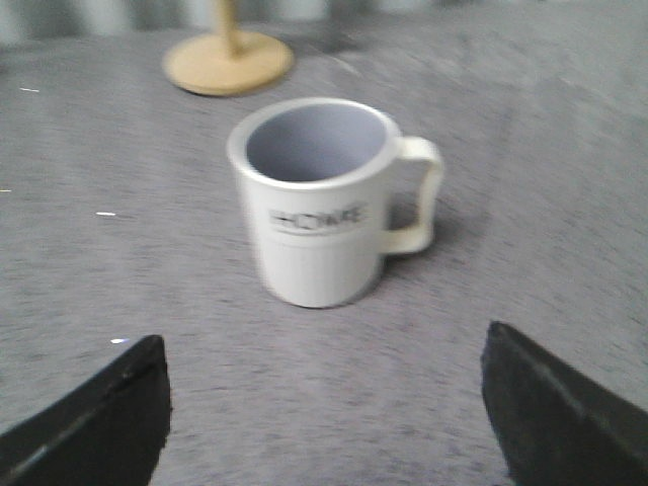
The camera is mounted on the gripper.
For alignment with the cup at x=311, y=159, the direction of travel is left.
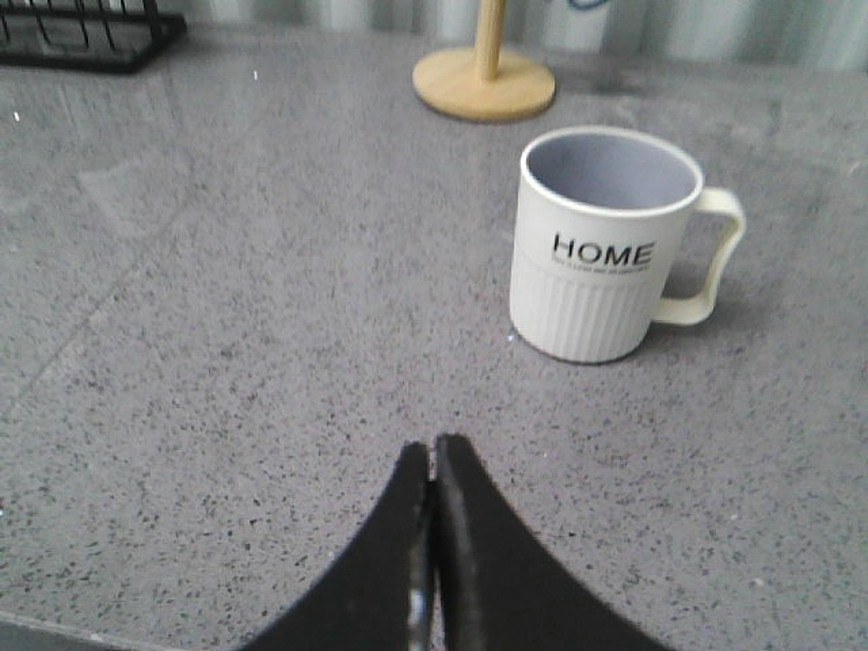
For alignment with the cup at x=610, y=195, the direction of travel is right.
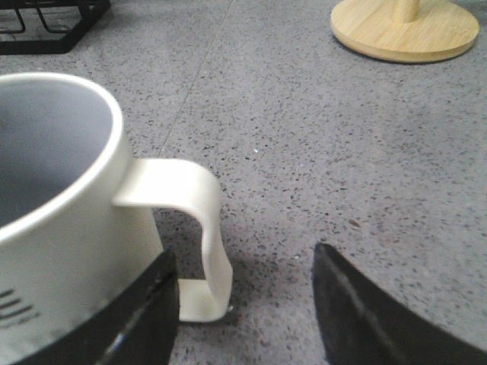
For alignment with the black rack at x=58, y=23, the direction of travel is left.
